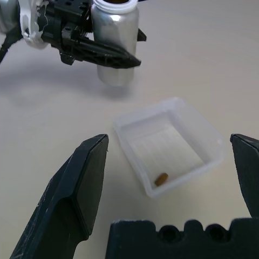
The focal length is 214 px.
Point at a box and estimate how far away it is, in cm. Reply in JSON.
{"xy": [169, 146], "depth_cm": 28.5}
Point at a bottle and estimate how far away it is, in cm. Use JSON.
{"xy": [116, 29], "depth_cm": 23.4}
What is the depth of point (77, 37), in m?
0.23
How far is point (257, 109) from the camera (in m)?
0.34
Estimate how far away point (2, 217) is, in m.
0.22
